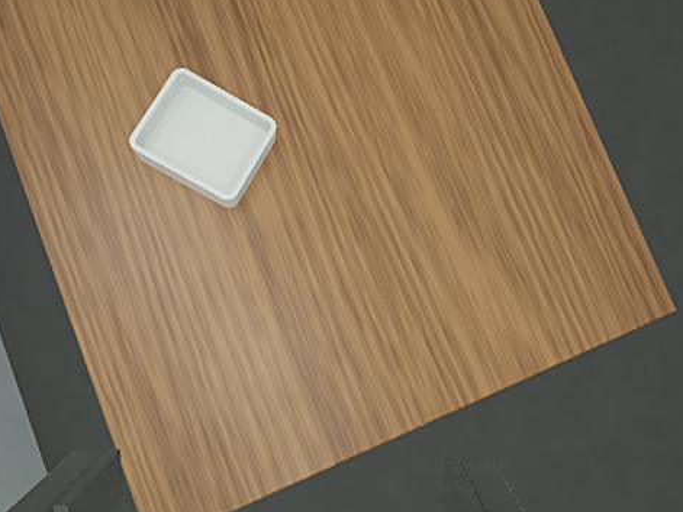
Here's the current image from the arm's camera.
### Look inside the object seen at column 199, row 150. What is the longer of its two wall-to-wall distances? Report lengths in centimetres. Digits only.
9.2

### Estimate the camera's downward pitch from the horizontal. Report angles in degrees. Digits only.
75

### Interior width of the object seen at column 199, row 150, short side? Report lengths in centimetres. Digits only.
7.7

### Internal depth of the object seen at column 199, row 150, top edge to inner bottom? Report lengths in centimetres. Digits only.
2.0

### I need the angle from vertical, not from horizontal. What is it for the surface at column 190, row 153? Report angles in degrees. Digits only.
90

